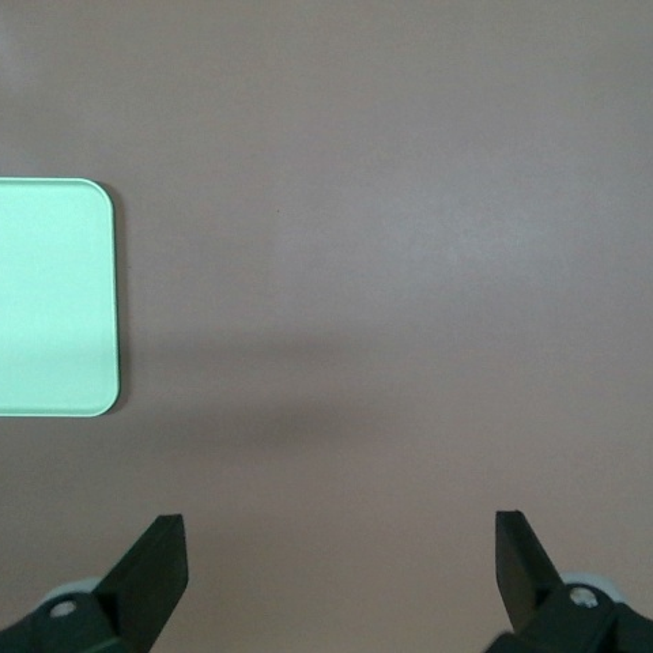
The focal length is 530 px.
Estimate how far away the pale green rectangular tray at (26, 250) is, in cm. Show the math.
Real size ≈ 26.6 cm
Edges: (27, 178), (27, 415)
Apparent size = 415 − 178 = 237 px
Depth = focal length × real size / apparent size = 530 × 26.6 / 237 = 59.5 cm
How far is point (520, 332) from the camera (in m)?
0.596
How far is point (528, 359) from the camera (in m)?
0.599
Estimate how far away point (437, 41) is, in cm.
56.8
